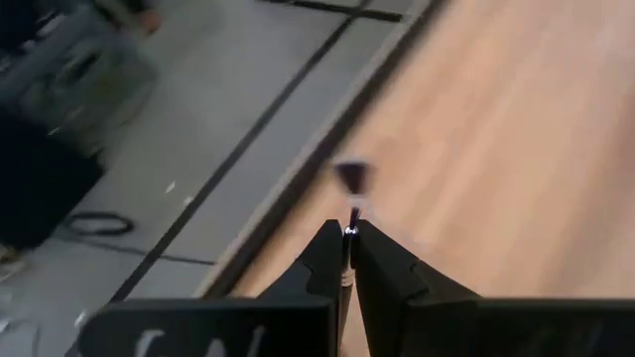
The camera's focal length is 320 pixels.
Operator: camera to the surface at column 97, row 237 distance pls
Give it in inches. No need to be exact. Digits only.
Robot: 66
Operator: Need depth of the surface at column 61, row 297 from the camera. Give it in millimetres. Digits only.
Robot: 1566
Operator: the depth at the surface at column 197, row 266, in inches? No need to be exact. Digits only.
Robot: 55
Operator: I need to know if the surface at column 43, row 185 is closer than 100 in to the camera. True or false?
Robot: True.
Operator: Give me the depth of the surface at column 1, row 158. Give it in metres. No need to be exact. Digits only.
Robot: 1.51
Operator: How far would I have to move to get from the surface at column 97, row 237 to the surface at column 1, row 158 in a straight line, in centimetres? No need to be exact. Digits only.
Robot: 55
